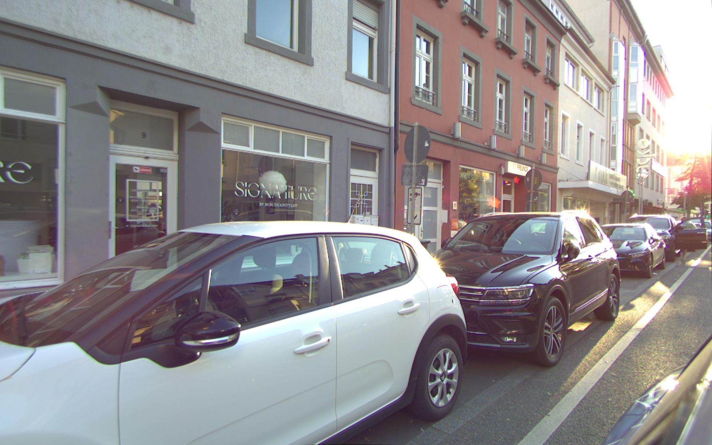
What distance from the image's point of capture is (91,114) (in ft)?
16.0

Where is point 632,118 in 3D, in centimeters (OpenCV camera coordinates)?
(2154, -733, 2814)

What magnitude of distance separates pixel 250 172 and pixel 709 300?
1177 centimetres

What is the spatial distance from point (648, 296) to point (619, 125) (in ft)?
70.7

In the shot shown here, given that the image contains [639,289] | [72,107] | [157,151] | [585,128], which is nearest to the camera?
[72,107]

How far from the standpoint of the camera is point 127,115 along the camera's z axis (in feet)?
18.6

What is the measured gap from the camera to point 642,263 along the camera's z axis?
9.80 metres

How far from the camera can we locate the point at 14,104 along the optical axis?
4.41 metres

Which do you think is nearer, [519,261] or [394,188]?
[519,261]

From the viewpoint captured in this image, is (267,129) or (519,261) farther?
(267,129)

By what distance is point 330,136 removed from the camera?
25.5 ft

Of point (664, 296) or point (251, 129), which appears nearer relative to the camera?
point (251, 129)

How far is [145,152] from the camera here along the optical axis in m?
5.80

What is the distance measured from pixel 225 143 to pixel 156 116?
3.74 ft

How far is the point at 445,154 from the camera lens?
34.8 ft

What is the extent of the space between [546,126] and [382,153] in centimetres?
1080

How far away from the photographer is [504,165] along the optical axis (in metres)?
13.1

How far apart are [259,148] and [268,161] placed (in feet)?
12.0

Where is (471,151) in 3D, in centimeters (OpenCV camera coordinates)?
(377, -202, 1158)

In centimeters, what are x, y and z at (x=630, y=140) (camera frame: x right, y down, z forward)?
(2108, -566, 2777)

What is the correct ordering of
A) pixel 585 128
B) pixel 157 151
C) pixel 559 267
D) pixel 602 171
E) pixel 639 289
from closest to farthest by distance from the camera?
pixel 559 267 < pixel 157 151 < pixel 639 289 < pixel 602 171 < pixel 585 128

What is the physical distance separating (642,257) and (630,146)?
908 inches

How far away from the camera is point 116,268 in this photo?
2.58 m
